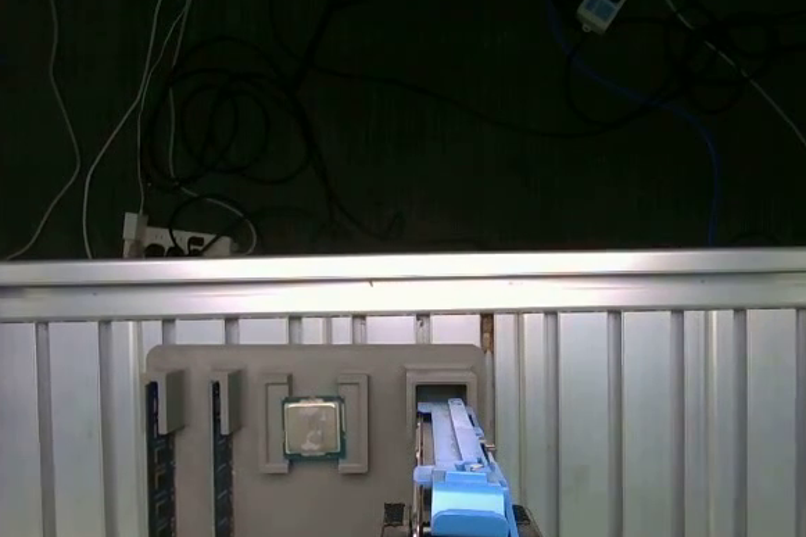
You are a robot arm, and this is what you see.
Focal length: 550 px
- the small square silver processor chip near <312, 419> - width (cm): 3
